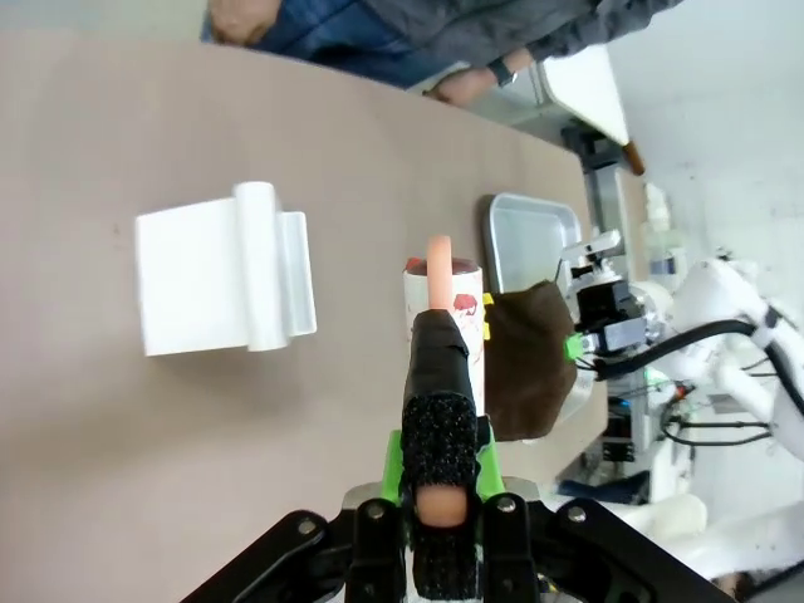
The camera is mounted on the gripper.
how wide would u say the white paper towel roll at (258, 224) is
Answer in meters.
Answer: 0.025 meters
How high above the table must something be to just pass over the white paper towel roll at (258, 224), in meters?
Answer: 0.090 meters
